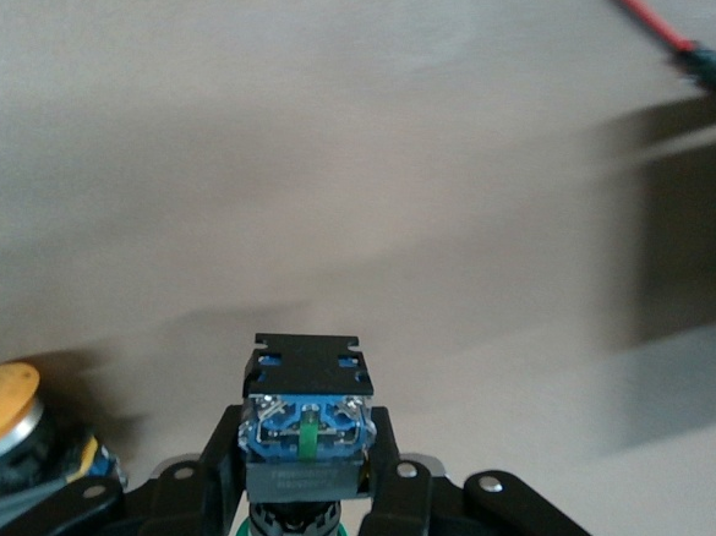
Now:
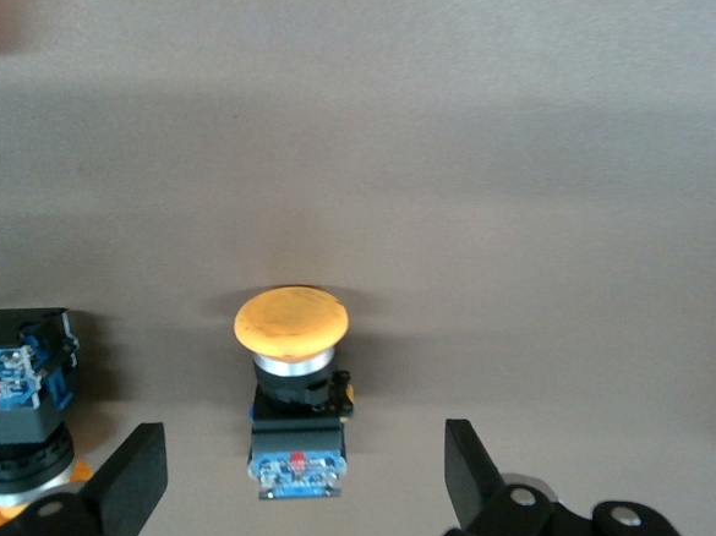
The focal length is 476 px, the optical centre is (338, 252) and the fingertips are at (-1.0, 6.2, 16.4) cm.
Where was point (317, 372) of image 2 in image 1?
[16, 447]
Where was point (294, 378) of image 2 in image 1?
out of view
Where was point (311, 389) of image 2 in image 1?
[14, 465]
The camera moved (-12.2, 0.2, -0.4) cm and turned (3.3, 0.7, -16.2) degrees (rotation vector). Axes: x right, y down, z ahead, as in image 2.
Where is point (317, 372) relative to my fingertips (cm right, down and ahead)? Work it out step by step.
Match in image 1: (16, 447)
Lens distortion: small
With the camera's turn undone = (16, 447) rotated by (-3.3, -0.7, 16.2) degrees = (-46, 379)
Parallax in x = -46 - 317 = -363 px
Pixels from centre = -46 - 338 = -384 px
Depth = (focal length * move right - pixels from centre * move ahead) / parallax = (476 * (-12.2) - (-384) * (-0.4)) / (-363) = (-5807.2 - 153.6) / (-363) = -5960.8 / (-363) = 16.4 cm
Right of the camera = (x - centre x) * depth / focal length = (317 - 338) * 16.4 / 476 = -0.7 cm
Down from the camera = (y - centre y) * depth / focal length = (372 - 252) * 16.4 / 476 = 4.1 cm
From the fingertips = (right, down, depth) - fingertips = (-0.7, 4.1, 16.4) - (-1.0, 6.2, 16.4) = (0.3, -2.1, 0.0) cm
Between the fingers? no
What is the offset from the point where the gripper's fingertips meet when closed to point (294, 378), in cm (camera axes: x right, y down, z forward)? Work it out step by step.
Match in image 1: out of view, so can't triangulate
Depth by eye ~ 16.0 cm
Right of the camera = (x - centre x) * depth / focal length = (294 - 338) * 16.0 / 476 = -1.5 cm
Down from the camera = (y - centre y) * depth / focal length = (378 - 252) * 16.0 / 476 = 4.2 cm
From the fingertips = (right, down, depth) - fingertips = (-1.5, 4.2, 16.0) - (-1.0, 6.2, 16.4) = (-0.5, -2.0, -0.4) cm
Between the fingers? no
